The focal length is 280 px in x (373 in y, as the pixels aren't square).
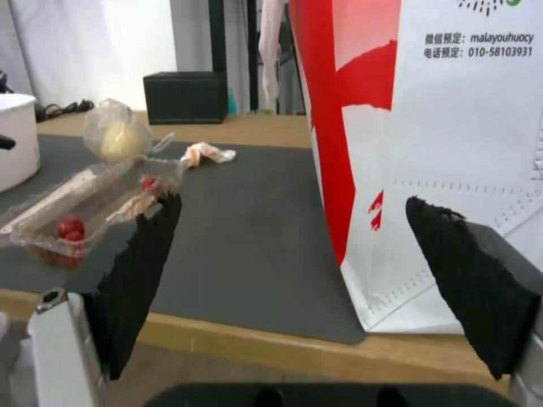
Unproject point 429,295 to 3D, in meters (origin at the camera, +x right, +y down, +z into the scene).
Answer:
(0.120, 0.054, 0.208)

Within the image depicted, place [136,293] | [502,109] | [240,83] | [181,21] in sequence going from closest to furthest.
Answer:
1. [136,293]
2. [502,109]
3. [181,21]
4. [240,83]

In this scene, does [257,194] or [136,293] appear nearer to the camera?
[136,293]

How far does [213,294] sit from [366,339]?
0.144 metres

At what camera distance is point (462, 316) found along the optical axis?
0.092 m

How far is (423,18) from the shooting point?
6.41 inches

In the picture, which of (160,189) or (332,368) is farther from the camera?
(160,189)

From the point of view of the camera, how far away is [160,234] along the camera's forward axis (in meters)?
0.106

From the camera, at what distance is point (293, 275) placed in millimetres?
292

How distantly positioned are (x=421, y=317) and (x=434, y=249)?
133 mm

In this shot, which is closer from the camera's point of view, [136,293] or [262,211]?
[136,293]

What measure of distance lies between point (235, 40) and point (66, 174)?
3.474 ft

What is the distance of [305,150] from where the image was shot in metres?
0.581

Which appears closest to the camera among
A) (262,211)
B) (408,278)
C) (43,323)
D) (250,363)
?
(43,323)

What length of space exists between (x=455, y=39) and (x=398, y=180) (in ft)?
0.232

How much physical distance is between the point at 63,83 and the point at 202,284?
1.001 meters

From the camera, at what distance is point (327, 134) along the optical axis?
230mm

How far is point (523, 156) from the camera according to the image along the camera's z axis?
0.560 ft

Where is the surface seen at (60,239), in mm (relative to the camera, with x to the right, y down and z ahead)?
(-219, 30, 284)

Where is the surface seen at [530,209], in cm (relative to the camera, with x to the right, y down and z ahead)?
(17.0, 0.4, 17.9)

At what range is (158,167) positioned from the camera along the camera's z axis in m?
0.431

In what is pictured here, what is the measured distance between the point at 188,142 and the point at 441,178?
0.526 meters

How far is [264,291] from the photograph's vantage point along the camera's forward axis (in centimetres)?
27.3
